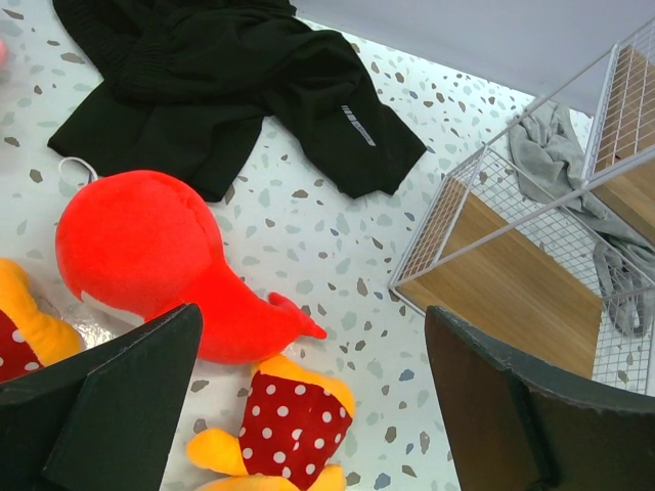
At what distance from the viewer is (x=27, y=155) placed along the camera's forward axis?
0.35 meters

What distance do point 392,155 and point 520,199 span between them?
229mm

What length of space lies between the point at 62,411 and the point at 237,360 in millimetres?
257

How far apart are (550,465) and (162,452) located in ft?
0.33

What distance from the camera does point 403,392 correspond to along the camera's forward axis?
0.41 m

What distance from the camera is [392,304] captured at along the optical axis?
44.5cm

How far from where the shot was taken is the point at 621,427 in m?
0.05

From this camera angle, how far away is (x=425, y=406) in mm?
417

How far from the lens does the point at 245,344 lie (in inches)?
12.51

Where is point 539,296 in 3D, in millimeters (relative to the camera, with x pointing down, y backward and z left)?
(62, -521, -271)

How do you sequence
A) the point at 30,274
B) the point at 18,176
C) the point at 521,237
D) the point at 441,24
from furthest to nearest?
the point at 441,24 > the point at 521,237 > the point at 18,176 > the point at 30,274

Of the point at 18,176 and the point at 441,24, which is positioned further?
the point at 441,24

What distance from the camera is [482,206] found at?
53.9cm

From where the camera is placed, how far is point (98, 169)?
36.2 centimetres

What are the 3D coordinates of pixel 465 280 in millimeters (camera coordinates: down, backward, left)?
(38, -479, -158)

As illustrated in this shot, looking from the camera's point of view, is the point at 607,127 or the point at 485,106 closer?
the point at 607,127

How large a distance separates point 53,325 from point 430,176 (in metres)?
0.44

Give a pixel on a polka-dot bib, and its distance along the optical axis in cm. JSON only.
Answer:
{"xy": [292, 425], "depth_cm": 29.6}

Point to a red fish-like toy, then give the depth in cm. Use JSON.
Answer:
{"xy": [154, 262], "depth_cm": 27.3}

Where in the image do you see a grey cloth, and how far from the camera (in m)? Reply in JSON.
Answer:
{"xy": [549, 143], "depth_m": 0.618}

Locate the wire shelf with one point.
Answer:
[512,277]
